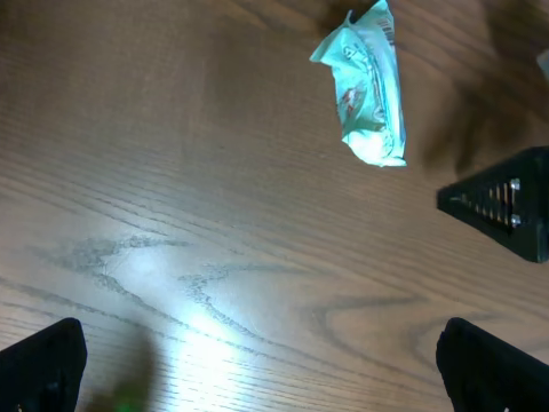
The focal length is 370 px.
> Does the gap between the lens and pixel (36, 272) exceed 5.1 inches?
yep
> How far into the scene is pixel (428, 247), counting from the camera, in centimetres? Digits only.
34.3
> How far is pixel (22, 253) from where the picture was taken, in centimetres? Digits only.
28.7
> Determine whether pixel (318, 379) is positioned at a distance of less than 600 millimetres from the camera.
yep
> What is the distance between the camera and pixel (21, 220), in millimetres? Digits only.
283
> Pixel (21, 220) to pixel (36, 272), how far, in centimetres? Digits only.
4.4
